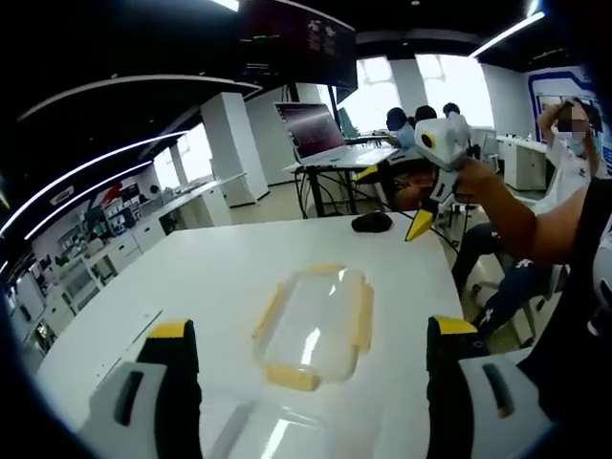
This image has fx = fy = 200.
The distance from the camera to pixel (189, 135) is 455.0 cm.
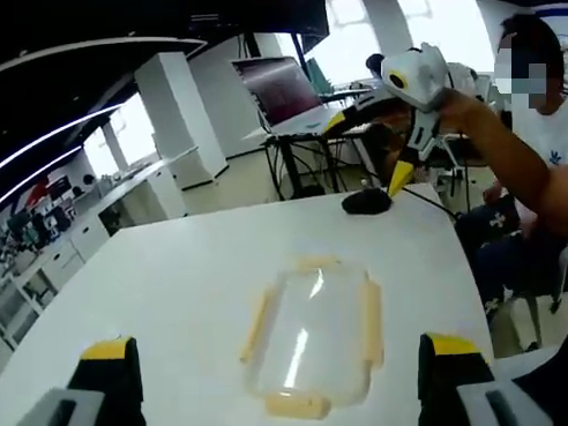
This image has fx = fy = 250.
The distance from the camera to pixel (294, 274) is 36.9 cm.
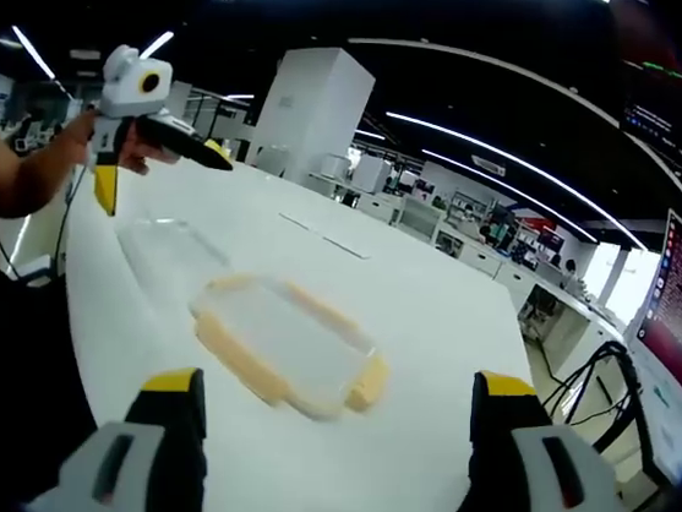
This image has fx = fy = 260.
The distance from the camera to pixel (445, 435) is 19.9 cm.
